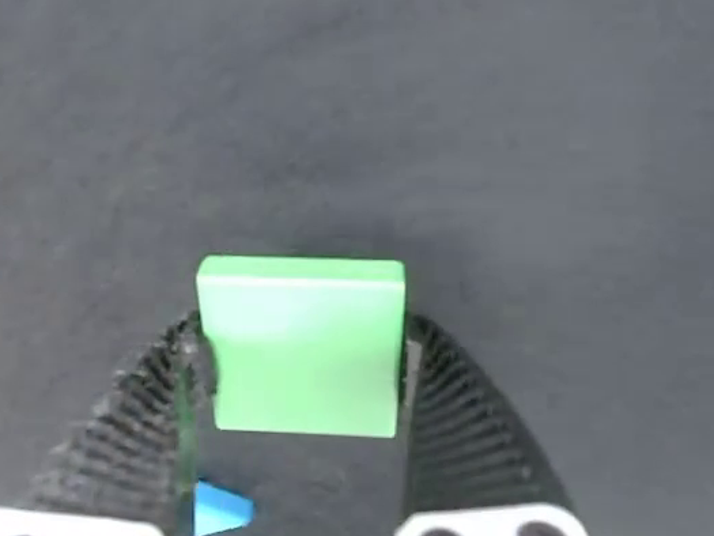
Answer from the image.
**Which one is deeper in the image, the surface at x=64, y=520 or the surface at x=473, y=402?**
Farther: the surface at x=473, y=402

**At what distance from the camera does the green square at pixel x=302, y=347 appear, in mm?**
Close to 121 millimeters.

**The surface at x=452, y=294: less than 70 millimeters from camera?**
Nope

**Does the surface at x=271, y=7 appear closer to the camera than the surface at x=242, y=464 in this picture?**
Yep

